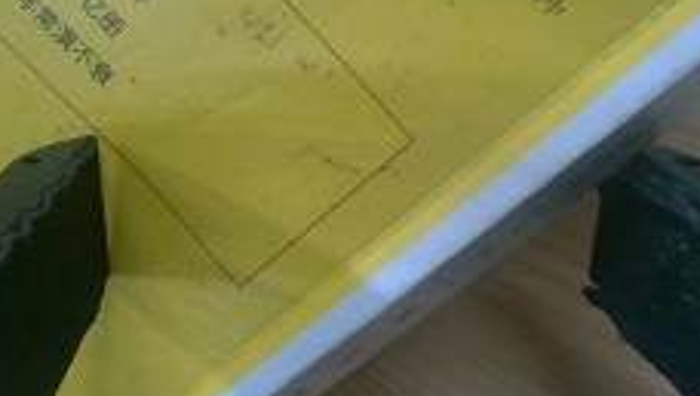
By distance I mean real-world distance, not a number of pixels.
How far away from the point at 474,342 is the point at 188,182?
0.073m

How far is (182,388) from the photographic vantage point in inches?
3.85

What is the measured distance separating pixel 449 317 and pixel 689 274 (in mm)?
75

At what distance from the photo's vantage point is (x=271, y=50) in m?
0.087

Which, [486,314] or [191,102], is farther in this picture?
[486,314]

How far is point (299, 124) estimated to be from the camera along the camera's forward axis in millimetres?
90

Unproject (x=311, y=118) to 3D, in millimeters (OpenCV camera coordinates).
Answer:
(-5, -11, 89)

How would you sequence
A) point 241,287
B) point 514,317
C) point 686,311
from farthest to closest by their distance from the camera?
point 514,317 → point 241,287 → point 686,311

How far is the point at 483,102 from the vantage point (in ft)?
0.287

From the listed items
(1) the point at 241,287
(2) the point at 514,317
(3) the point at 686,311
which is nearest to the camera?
(3) the point at 686,311

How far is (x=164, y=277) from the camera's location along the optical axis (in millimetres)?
96

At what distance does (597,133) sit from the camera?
71mm

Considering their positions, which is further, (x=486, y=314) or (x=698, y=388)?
(x=486, y=314)

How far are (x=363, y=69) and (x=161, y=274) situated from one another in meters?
0.041

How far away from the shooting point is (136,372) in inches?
3.87

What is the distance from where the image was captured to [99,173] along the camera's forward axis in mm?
88

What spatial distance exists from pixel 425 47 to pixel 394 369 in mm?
79

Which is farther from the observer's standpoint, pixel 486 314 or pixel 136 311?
pixel 486 314

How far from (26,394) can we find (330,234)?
42 millimetres

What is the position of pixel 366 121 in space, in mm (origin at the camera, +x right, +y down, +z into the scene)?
(2, -10, 89)

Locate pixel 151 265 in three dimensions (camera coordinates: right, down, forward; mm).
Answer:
(-29, 10, 95)

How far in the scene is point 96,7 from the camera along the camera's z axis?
86mm
